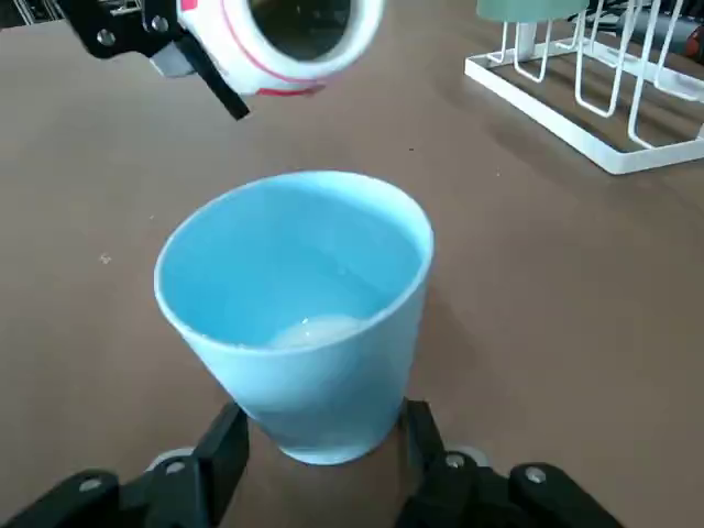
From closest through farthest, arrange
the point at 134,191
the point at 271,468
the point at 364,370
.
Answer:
the point at 364,370 < the point at 271,468 < the point at 134,191

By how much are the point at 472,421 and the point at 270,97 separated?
389 mm

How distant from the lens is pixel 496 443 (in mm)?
155

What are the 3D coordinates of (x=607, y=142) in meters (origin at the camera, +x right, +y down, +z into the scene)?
(0.183, -0.089, 0.303)

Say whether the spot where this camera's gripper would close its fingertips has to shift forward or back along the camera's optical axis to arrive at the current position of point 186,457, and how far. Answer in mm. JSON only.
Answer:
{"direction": "back", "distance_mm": 47}

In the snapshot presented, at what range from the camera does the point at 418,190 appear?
0.935 ft

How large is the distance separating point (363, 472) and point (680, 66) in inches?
18.50

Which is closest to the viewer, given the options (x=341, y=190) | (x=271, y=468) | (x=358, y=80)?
(x=341, y=190)

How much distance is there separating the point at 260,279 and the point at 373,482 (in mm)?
82

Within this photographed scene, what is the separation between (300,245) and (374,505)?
0.093 m

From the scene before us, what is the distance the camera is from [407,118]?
0.371 meters

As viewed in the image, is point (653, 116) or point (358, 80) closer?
point (653, 116)

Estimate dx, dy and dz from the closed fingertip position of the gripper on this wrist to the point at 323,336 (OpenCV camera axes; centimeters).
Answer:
(-0.3, -2.6, 1.8)

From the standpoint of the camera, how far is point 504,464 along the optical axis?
0.150 meters

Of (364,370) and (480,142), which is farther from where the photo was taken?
(480,142)

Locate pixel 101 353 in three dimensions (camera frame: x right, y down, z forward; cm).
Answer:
(-12.2, 4.3, 20.5)

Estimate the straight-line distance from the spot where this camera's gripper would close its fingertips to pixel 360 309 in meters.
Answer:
0.041

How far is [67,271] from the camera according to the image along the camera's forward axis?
0.255 meters

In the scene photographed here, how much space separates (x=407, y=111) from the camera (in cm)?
38.1

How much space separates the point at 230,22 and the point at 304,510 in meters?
0.174

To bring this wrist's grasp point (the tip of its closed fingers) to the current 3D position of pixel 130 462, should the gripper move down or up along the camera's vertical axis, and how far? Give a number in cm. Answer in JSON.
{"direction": "down", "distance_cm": 2.1}

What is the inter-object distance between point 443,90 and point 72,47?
659mm

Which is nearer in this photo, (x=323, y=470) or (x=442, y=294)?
(x=323, y=470)

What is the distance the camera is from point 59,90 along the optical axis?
53.2 cm

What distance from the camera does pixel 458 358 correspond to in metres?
0.185

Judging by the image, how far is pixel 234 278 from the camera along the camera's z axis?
0.145 meters

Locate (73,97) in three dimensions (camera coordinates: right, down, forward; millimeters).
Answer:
(-335, -202, 505)
